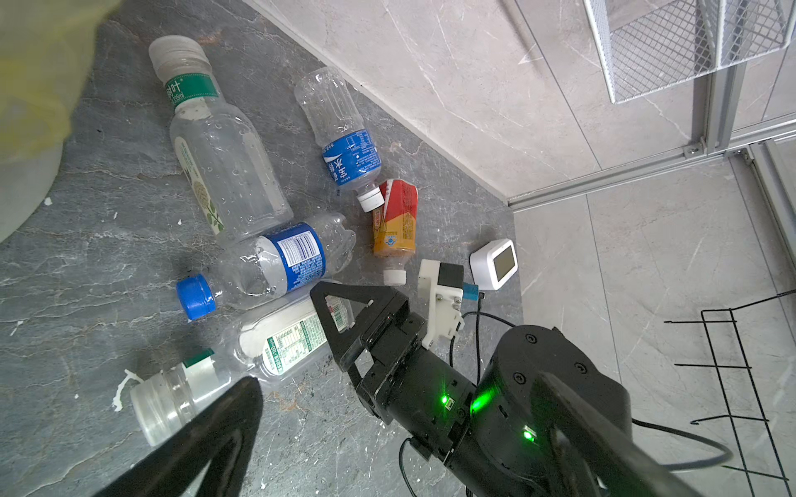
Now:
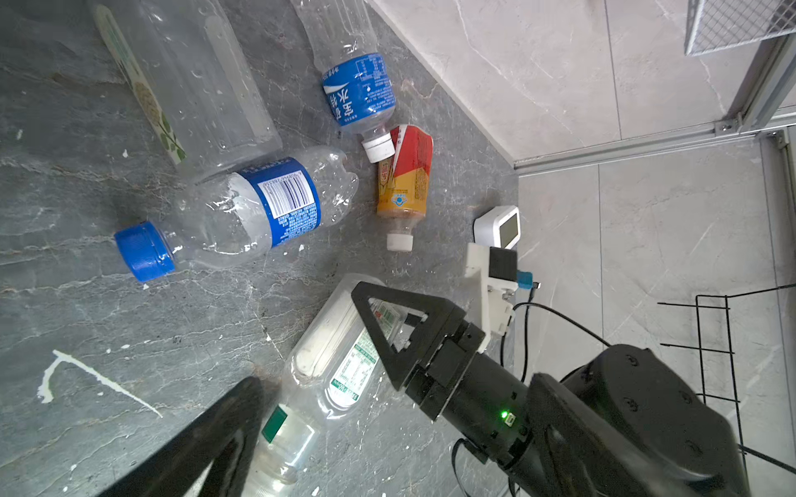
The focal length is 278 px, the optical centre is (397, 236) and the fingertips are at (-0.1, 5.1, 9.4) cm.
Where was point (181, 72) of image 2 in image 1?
[225, 173]
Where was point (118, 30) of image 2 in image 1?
[188, 151]
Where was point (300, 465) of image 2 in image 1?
[311, 487]
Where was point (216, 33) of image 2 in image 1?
[250, 145]
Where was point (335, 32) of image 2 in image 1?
[329, 118]
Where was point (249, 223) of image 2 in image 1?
[270, 270]
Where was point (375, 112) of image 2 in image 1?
[364, 172]
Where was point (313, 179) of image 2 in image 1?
[319, 236]
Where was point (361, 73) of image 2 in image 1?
[351, 145]
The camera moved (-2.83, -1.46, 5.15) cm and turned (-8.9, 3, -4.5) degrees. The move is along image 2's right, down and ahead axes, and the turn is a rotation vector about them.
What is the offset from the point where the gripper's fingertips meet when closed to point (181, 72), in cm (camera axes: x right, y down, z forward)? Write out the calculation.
In image 1: (225, 173)
Lens distortion: small, but non-square pixels can throw off triangulation
Estimated depth ≈ 15.2 cm
Right of the camera ≈ -11.9 cm
Down from the camera ≈ -8.4 cm
From the fingertips = (right, down, depth) − fingertips = (-11.9, -8.4, 15.2) − (-0.1, 5.1, 9.4) = (-11.8, -13.5, 5.8) cm
Would closing now pinch that exact spot? no
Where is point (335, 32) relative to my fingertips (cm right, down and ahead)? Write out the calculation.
In image 1: (329, 118)
Lens distortion: small, but non-square pixels can throw off triangulation
Estimated depth ≈ 24.2 cm
Right of the camera ≈ -5.5 cm
Down from the camera ≈ -16.6 cm
From the fingertips = (right, down, depth) − fingertips = (-5.5, -16.6, 24.2) − (-0.1, 5.1, 9.4) = (-5.4, -21.7, 14.8) cm
Would closing now pinch that exact spot? no
